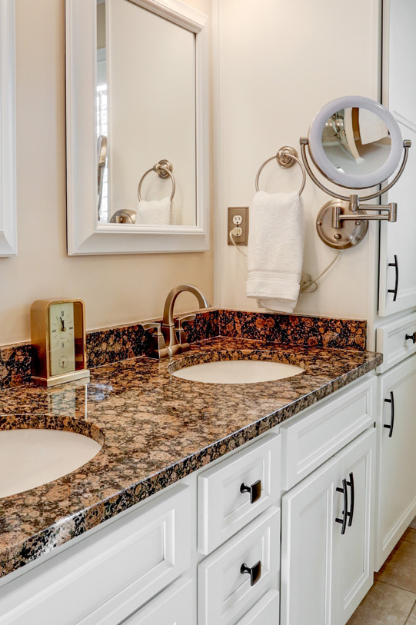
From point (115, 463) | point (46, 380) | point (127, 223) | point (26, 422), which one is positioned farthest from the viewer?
point (127, 223)

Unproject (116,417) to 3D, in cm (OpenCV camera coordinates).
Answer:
(-17, 19, 110)

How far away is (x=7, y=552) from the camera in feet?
2.06

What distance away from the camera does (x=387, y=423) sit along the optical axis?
1879 millimetres

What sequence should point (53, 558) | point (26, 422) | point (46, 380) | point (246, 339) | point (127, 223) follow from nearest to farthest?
point (53, 558), point (26, 422), point (46, 380), point (127, 223), point (246, 339)

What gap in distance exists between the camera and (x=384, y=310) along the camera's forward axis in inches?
70.3

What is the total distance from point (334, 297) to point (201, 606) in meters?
1.06

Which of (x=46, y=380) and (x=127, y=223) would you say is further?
(x=127, y=223)

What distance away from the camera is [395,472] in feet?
6.60

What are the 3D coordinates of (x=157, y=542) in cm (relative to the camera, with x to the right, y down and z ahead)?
(-7, 33, 88)

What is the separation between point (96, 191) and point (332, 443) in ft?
2.81

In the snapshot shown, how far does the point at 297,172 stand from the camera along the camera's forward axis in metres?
1.84

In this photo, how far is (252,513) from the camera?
1132 millimetres

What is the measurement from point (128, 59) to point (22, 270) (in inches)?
26.5

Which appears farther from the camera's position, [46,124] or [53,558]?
[46,124]

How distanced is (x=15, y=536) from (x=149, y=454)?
0.29 m

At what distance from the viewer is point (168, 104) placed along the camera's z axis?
1741 millimetres

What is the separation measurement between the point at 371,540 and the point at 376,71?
1.37 m

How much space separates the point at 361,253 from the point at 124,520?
1199 mm

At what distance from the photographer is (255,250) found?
1.84 metres

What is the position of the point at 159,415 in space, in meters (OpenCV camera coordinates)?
(-0.09, 0.19, 1.12)

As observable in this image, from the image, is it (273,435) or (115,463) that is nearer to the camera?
(115,463)

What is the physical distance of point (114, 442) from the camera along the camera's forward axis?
3.17ft
